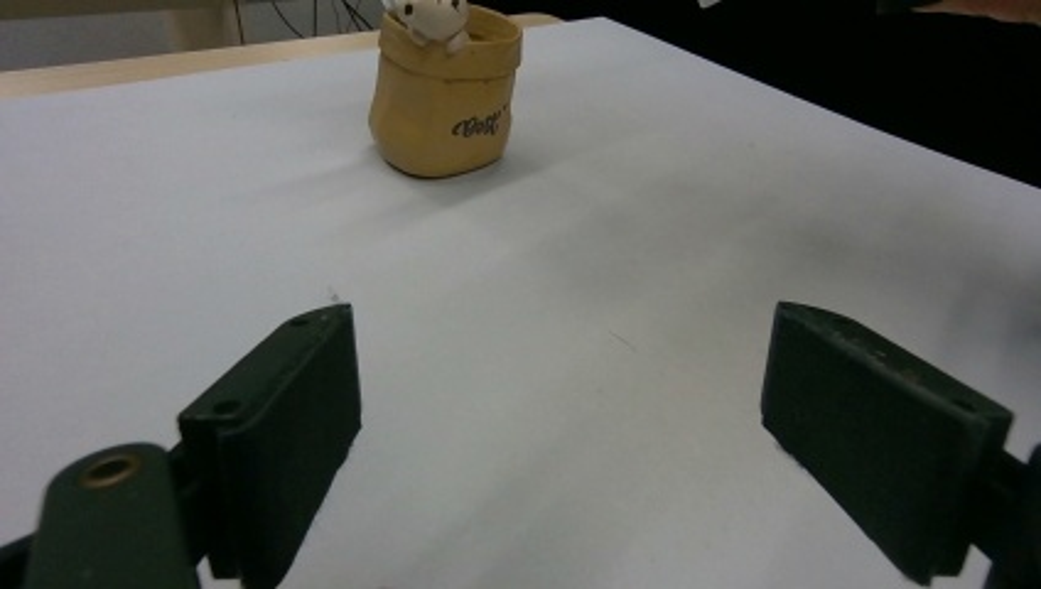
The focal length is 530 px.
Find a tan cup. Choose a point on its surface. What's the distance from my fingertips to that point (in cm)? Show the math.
Where the fingertips would meet: pixel (568, 325), depth ~ 11.2 cm
Tan cup: pixel (438, 114), depth ~ 28.1 cm
Forward = object depth - fingertip depth = 28.1 - 11.2 = 16.9 cm
Right of the fingertips ~ -5.3 cm
Down from the fingertips ~ -10.2 cm
Straight-line distance = sqrt(forward**2 + right**2 + down**2) = sqrt(16.9**2 + (-5.3)**2 + (-10.2)**2) = 20.4 cm
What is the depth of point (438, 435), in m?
0.185
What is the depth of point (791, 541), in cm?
17.5
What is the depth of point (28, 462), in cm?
15.6
